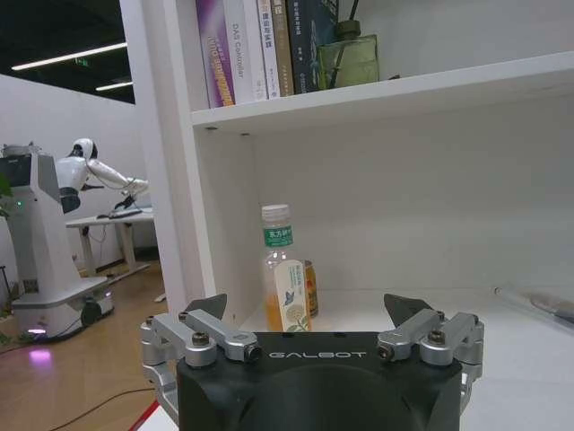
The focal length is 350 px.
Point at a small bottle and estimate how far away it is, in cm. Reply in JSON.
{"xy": [283, 269], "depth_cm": 49.4}
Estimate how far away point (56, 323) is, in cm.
235.7
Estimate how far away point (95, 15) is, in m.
5.238
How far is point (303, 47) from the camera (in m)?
0.483
